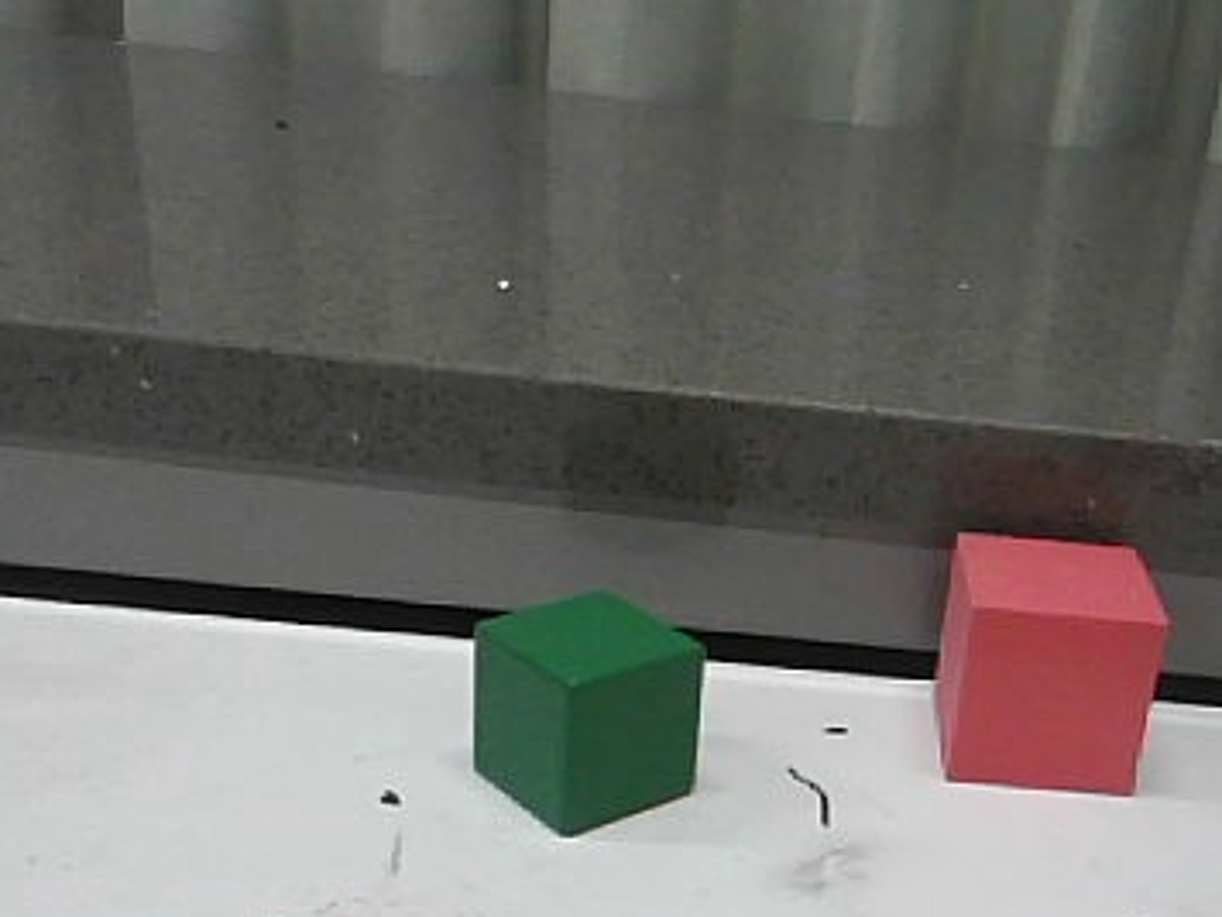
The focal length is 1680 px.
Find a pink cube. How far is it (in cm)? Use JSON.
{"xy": [1055, 623], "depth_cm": 49.8}
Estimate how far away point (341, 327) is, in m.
0.567
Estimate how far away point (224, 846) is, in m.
0.452
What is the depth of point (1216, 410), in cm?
58.3
